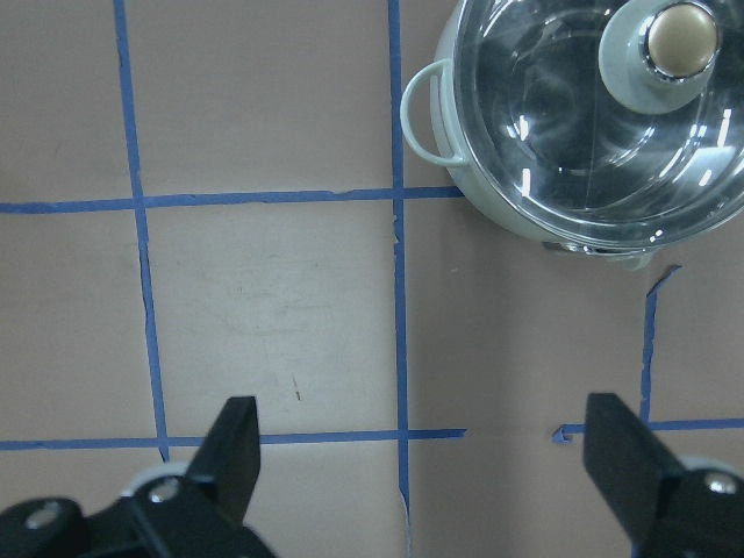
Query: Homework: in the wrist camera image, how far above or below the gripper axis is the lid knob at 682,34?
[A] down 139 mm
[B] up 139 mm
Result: B
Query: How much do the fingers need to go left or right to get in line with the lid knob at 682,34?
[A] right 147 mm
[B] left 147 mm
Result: A
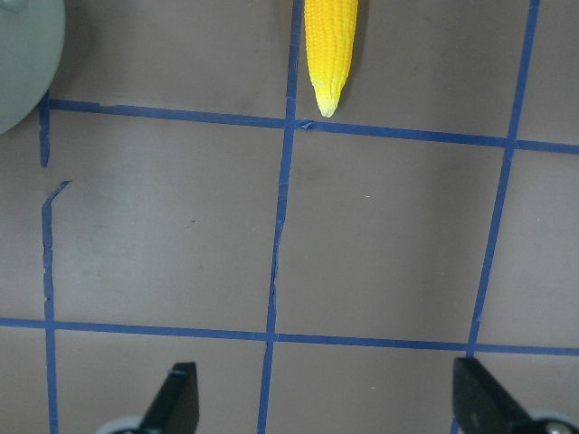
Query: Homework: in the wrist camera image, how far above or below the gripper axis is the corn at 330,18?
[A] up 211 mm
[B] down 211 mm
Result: A
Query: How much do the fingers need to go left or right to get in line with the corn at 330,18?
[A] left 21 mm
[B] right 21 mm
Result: B
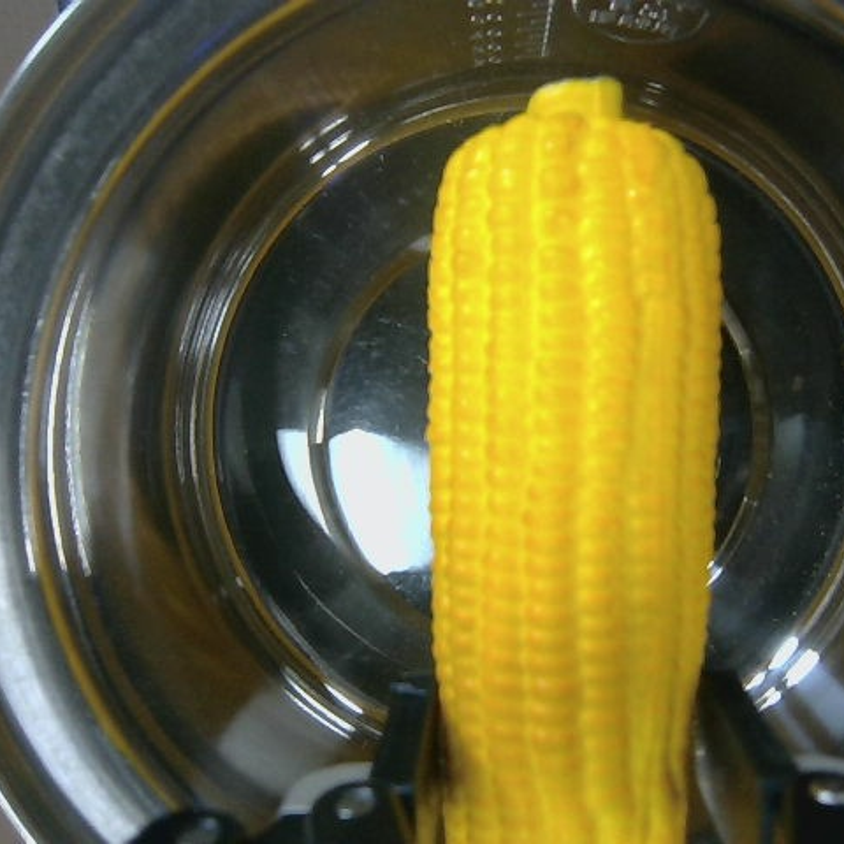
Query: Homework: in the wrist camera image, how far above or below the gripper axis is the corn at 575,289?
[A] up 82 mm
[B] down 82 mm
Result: A
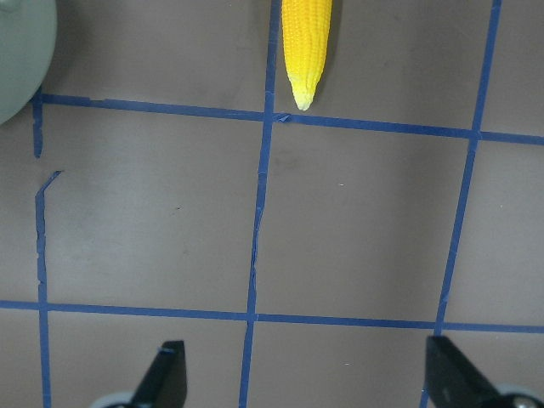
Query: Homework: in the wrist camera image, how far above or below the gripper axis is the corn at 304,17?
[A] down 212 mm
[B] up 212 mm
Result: B
